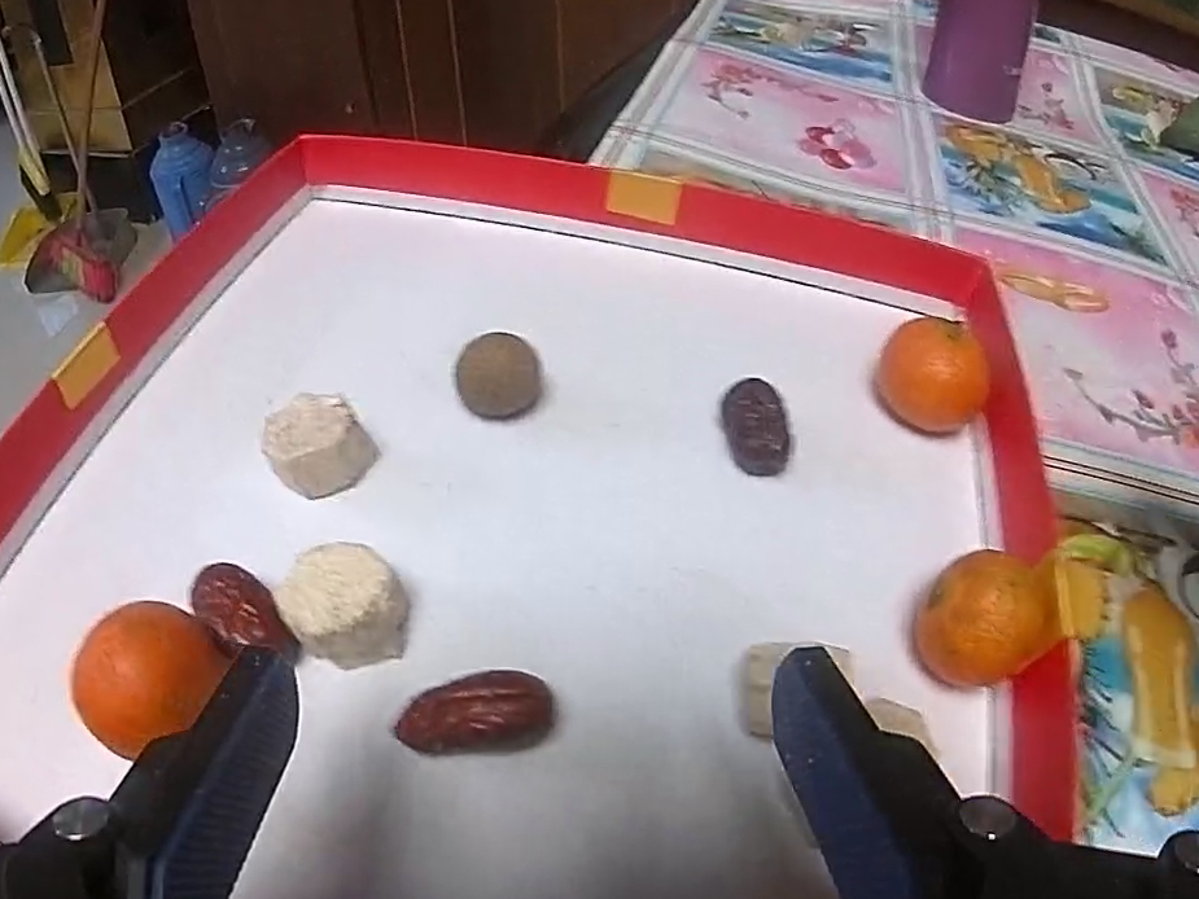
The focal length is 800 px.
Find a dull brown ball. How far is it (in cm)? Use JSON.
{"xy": [500, 375], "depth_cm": 20.6}
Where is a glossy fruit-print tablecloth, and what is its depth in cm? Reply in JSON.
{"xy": [1181, 375], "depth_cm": 24.2}
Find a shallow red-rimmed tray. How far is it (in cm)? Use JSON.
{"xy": [1019, 400], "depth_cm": 19.5}
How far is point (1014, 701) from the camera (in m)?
0.153
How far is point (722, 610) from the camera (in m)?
0.178
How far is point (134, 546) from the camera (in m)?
0.188
